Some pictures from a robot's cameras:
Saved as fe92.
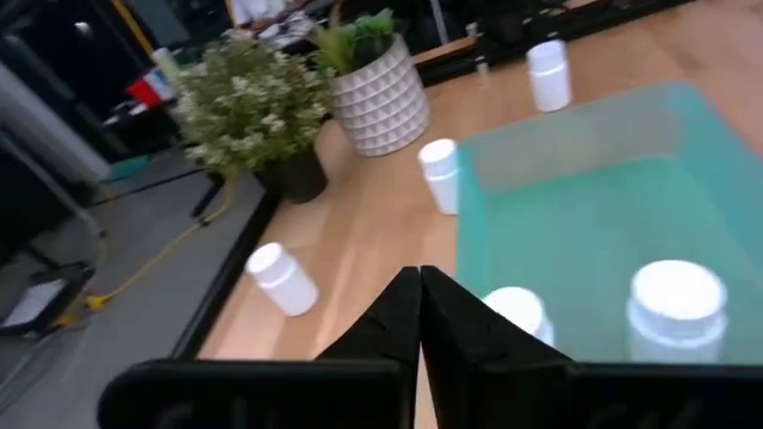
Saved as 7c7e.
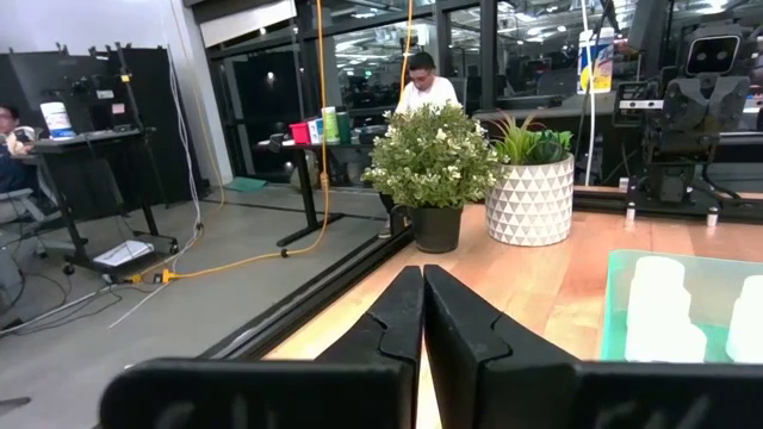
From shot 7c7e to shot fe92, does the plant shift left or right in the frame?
left
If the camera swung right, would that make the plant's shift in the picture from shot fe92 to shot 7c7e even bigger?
no
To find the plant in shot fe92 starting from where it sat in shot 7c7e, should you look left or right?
left
